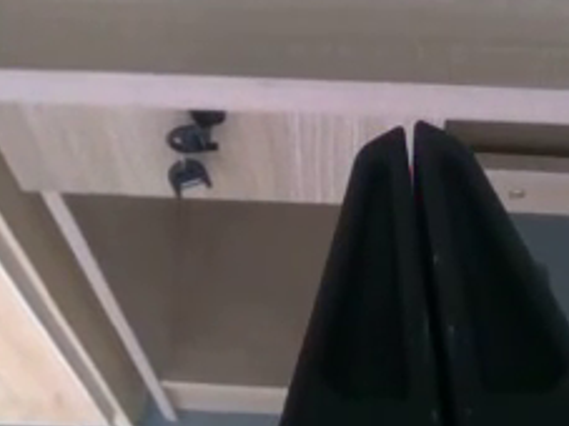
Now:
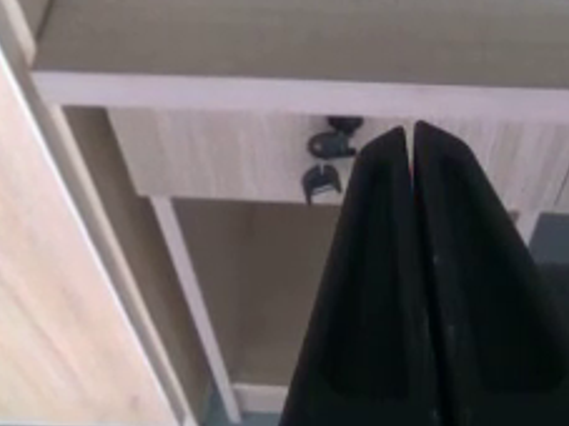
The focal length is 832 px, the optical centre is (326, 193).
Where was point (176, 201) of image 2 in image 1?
[67, 197]
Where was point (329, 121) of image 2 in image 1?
[191, 115]
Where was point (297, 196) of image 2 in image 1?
[167, 191]
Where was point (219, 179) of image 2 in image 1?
[97, 173]
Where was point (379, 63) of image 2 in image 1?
[229, 56]
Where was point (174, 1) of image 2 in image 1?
out of view
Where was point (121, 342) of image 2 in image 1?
[32, 338]
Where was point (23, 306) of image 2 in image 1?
out of view
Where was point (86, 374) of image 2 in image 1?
[4, 371]
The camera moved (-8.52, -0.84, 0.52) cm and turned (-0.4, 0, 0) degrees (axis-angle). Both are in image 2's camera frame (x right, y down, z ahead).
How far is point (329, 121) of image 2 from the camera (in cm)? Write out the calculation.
In image 1: (191, 115)
Lens distortion: small
Corrected for the turn = (191, 115) rotated by (0.4, 0, 0) degrees = (191, 109)
Parallax in x = 191 - 329 = -138 px
Pixels from centre = 191 - 326 = -135 px
Depth = (focal length × move right - pixels from centre × move ahead) / parallax = (832 × (-8.52) - (-135) × 0.52) / (-138) = (-7088.64 - (-70.2)) / (-138) = -7018.44 / (-138) = 50.9 cm
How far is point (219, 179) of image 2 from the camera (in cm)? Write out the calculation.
In image 1: (97, 173)
Lens distortion: small
Corrected for the turn = (97, 173) rotated by (0.4, 0, 0) degrees = (97, 167)
Parallax in x = 97 - 219 = -122 px
Pixels from centre = 97 - 326 = -229 px
Depth = (focal length × move right - pixels from centre × move ahead) / parallax = (832 × (-8.52) - (-229) × 0.52) / (-122) = (-7088.64 - (-119.08)) / (-122) = -6969.56 / (-122) = 57.1 cm
